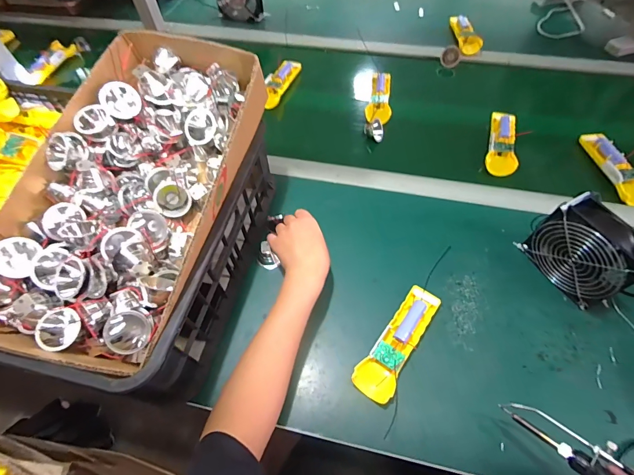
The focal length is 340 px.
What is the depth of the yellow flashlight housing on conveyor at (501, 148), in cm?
65.5
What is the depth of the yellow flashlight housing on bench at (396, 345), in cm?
45.7
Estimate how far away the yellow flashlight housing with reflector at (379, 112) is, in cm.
72.7
